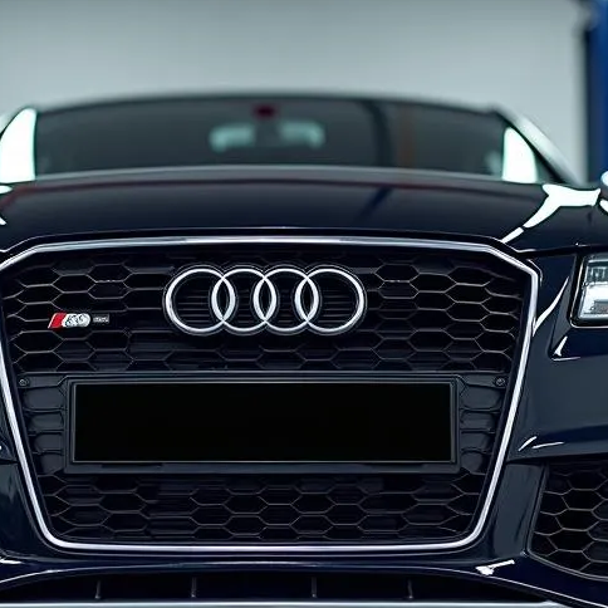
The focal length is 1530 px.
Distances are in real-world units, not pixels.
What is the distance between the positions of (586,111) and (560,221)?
9.46ft

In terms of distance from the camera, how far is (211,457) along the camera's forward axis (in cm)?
229

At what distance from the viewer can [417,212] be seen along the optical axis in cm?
243

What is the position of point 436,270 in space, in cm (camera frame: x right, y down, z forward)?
(21, -5, 239)

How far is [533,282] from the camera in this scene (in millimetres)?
2371

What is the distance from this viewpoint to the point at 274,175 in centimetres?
253

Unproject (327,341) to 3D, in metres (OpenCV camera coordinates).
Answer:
(0.04, 0.06, 2.35)

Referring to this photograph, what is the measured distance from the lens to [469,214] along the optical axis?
8.01ft

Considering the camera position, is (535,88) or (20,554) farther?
(535,88)

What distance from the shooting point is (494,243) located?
94.5 inches

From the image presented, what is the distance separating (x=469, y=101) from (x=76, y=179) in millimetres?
6377

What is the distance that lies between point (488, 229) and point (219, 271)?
0.43 metres

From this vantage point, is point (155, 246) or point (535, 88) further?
point (535, 88)

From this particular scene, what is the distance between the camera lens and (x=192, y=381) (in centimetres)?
232

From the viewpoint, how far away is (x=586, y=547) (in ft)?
7.55

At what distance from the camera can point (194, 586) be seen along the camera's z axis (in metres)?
2.25

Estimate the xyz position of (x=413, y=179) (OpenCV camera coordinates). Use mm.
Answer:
(183, -208, 2574)

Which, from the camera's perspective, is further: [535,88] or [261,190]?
[535,88]

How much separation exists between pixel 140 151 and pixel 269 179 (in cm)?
117

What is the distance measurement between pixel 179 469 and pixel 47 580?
0.25 metres

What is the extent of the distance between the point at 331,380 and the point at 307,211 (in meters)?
0.28
